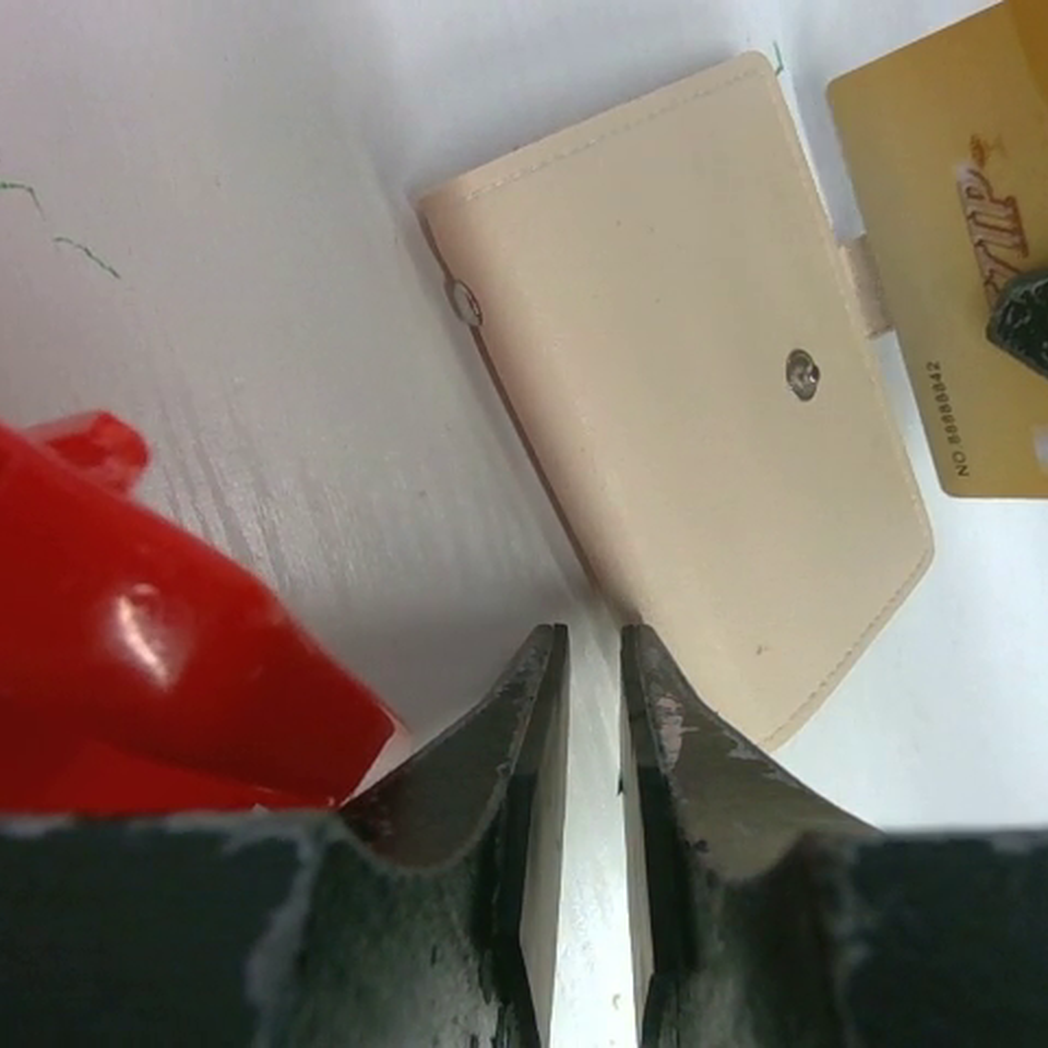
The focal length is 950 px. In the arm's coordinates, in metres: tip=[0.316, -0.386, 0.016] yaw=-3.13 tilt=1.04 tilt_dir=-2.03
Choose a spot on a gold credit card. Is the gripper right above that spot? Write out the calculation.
Gold credit card: at (1007, 241)
Spot straight below the gripper: (566, 640)
Gap right in the image ≈ 0.062 m
Gap up in the image ≈ 0.066 m
Image right, in the arm's axes = (cos(yaw), sin(yaw)) = (cos(-3.13), sin(-3.13)) = (-1.000, -0.012)
Image up, in the arm's axes = (-sin(yaw), cos(yaw)) = (0.012, -1.000)
Move = gap right * image right + gap up * image up = 0.062 * (-1.000, -0.012) + 0.066 * (0.012, -1.000) = (-0.061, -0.067) m
New position = tip + move = (0.316, -0.386) + (-0.061, -0.067) = (0.255, -0.453) m
Length of the move = sqrt((-0.061)^2 + (-0.067)^2) = 0.091 m
Lined up (within 0.02 m)? 0.091 >= 0.02, so no
